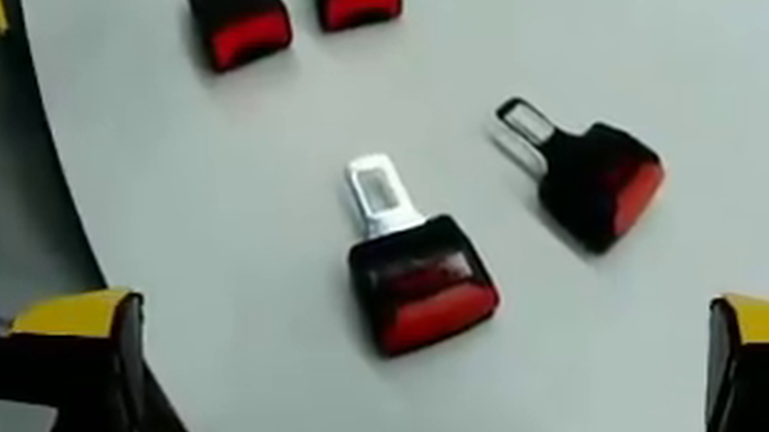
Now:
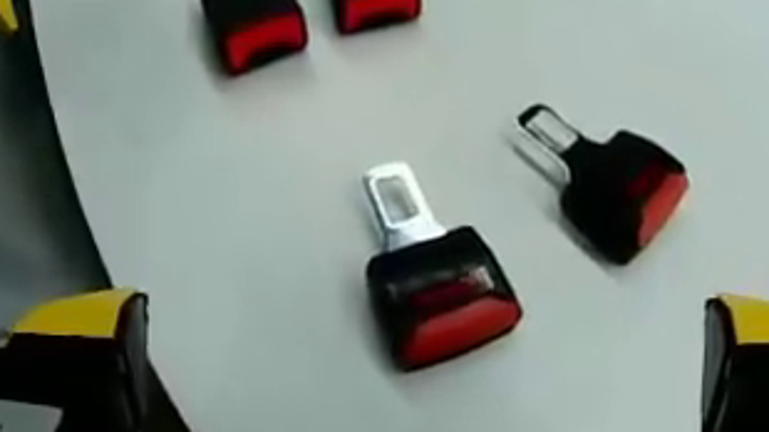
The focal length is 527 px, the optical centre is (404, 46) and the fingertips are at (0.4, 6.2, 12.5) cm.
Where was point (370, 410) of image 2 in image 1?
[354, 400]
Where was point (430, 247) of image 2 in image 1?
[409, 235]
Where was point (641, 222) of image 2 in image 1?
[616, 211]
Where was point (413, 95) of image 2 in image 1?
[394, 90]
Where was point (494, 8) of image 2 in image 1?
[475, 6]
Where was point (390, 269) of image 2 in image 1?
[371, 257]
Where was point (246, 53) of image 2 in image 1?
[233, 50]
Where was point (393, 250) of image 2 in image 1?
[374, 238]
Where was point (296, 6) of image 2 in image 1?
[281, 4]
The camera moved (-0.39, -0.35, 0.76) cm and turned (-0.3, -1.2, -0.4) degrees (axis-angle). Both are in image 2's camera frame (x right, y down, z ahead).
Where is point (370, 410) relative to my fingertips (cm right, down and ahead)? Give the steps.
Match in image 1: (354, 400)
Lens distortion: too large to triangulate
Estimated depth ~ 16.7 cm
Right of the camera ~ -1.3 cm
Down from the camera ~ 14.0 cm
From the fingertips = (right, down, depth) - fingertips = (-1.3, 14.0, 16.7) - (0.4, 6.2, 12.5) = (-1.7, 7.8, 4.2) cm
Would the fingertips close on that exact spot? no
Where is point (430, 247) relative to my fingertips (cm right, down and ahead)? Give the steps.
Match in image 1: (409, 235)
Lens distortion: too large to triangulate
Estimated depth ~ 19.5 cm
Right of the camera ~ 1.0 cm
Down from the camera ~ 7.8 cm
From the fingertips = (right, down, depth) - fingertips = (1.0, 7.8, 19.5) - (0.4, 6.2, 12.5) = (0.6, 1.6, 7.0) cm
Would the fingertips close on that exact spot? no
